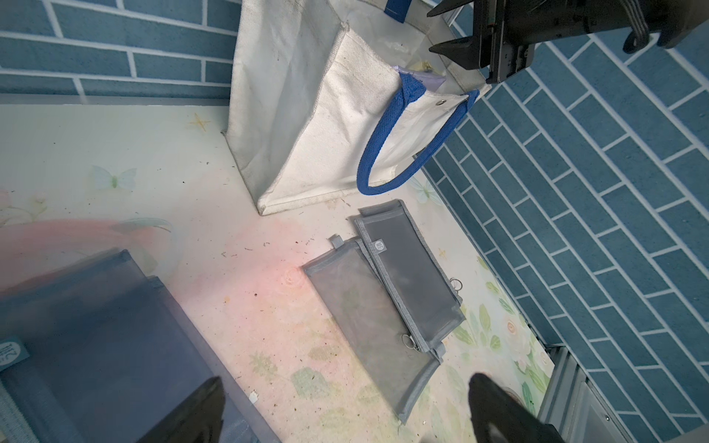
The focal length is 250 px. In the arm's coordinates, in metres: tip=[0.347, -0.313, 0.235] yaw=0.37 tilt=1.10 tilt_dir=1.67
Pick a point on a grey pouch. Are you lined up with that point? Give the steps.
Grey pouch: at (341, 272)
Spot straight below the gripper: (248, 396)
Error right in the image ~ 0.104 m
Error up in the image ~ 0.150 m
Image right, in the arm's axes = (cos(yaw), sin(yaw)) = (cos(0.37), sin(0.37)) = (0.932, 0.362)
Image up, in the arm's axes = (-sin(yaw), cos(yaw)) = (-0.362, 0.932)
Move = error right * image right + error up * image up = 0.104 * (0.932, 0.362) + 0.150 * (-0.362, 0.932) = (0.043, 0.177) m
Target = tip + move = (0.347, -0.313) + (0.043, 0.177) = (0.390, -0.136) m
Length of the move = sqrt(0.043**2 + 0.177**2) = 0.182 m
Lined up (within 0.02 m)? 0.182 >= 0.02, so no
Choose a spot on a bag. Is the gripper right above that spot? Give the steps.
Bag: at (316, 142)
Spot straight below the gripper: (248, 396)
Error right in the image ~ 0.007 m
Error up in the image ~ 0.236 m
Image right, in the arm's axes = (cos(yaw), sin(yaw)) = (cos(0.37), sin(0.37)) = (0.932, 0.362)
Image up, in the arm's axes = (-sin(yaw), cos(yaw)) = (-0.362, 0.932)
Move = error right * image right + error up * image up = 0.007 * (0.932, 0.362) + 0.236 * (-0.362, 0.932) = (-0.079, 0.222) m
Target = tip + move = (0.347, -0.313) + (-0.079, 0.222) = (0.268, -0.091) m
Length of the move = sqrt((-0.079)**2 + 0.222**2) = 0.236 m
Lined up (within 0.02 m)? 0.236 >= 0.02, so no
